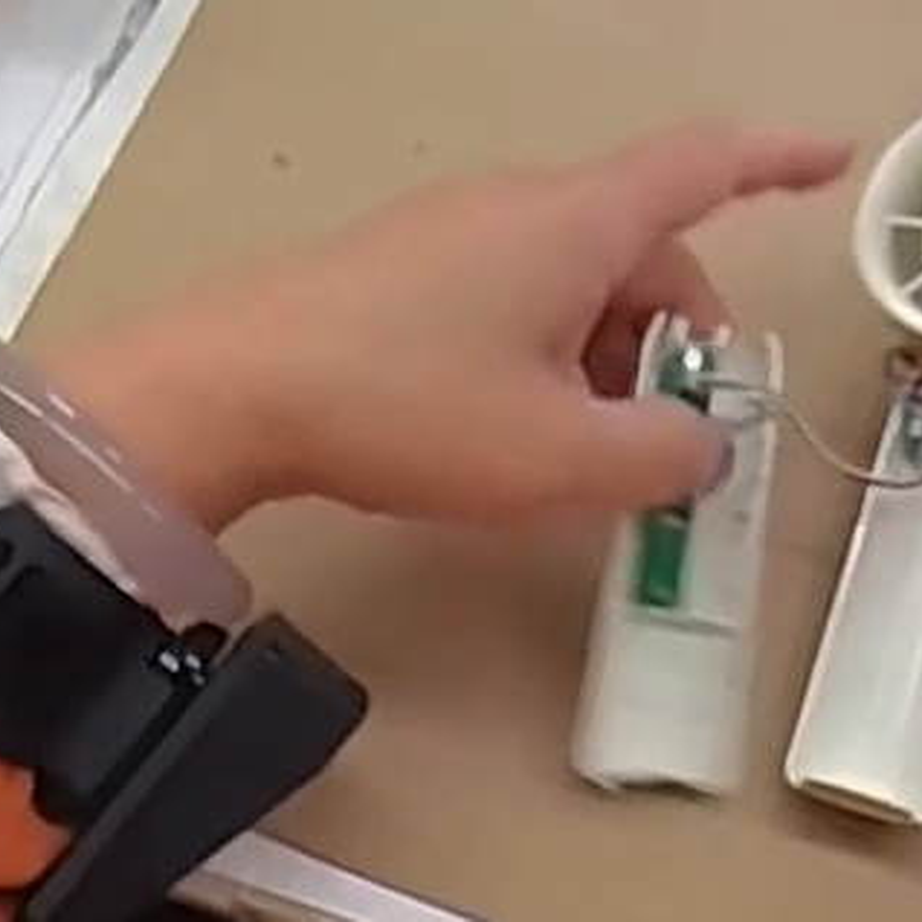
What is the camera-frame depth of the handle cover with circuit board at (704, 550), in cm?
36.7
